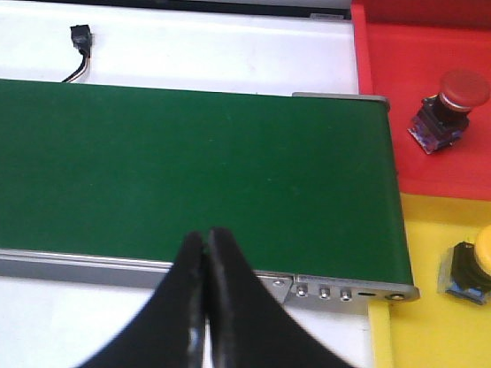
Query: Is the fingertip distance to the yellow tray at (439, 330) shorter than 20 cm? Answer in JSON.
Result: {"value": false}
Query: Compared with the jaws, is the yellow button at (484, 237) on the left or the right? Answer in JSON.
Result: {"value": "right"}
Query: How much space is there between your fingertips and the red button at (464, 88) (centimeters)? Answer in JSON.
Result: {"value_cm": 31.9}
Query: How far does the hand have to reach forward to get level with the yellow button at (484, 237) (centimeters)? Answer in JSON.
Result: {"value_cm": 15.3}
